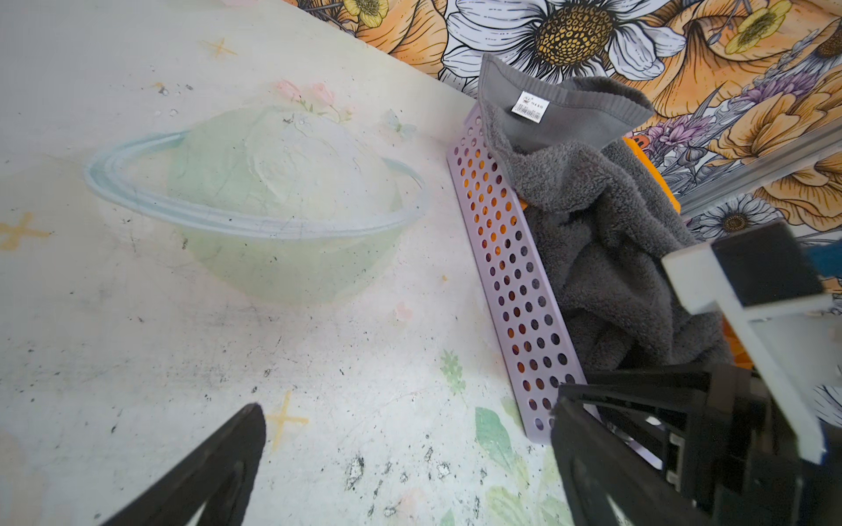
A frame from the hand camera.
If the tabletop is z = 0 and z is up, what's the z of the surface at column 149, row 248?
Around 0 mm.
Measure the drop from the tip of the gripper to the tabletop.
Around 136 mm.
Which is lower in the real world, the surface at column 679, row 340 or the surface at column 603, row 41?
The surface at column 679, row 340.
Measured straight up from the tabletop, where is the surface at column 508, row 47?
Around 75 mm.
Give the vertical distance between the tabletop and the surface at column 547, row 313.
Around 71 mm.
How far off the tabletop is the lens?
Around 233 mm.
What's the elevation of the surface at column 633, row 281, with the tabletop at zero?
Around 104 mm.
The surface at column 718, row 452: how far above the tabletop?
Around 150 mm.
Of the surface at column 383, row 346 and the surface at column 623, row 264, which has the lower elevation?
The surface at column 383, row 346.
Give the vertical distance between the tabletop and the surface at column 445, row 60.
Around 20 mm.
